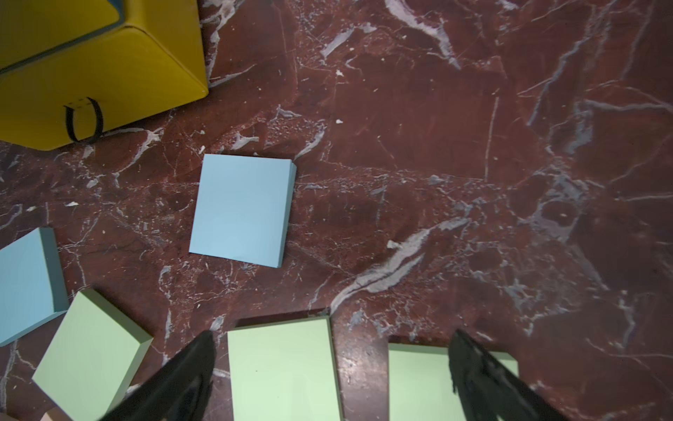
How far in front of the end effector tip, along its axis, is the blue sticky note near column 239, row 228?
(A) 97 mm (B) 139 mm (C) 200 mm
A
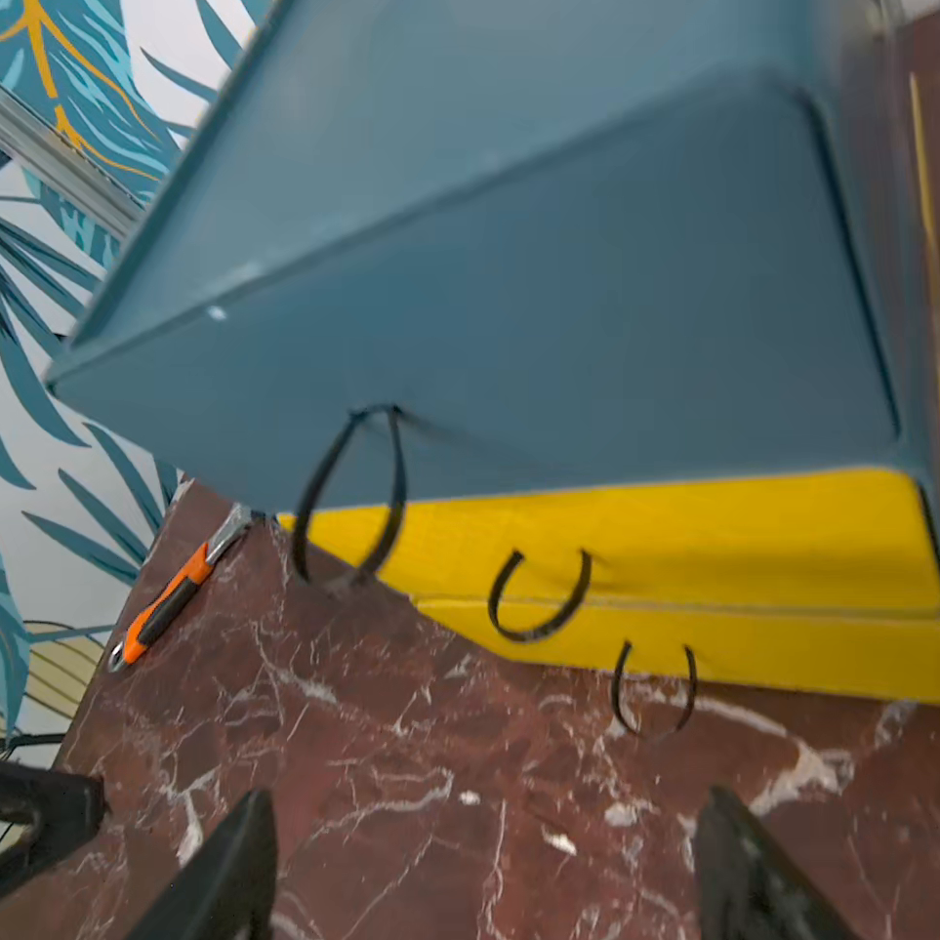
How far in front of the end effector tip, along its axis, is the drawer near column 806, row 541?
(A) 56 mm (B) 400 mm (C) 108 mm (D) 207 mm
A
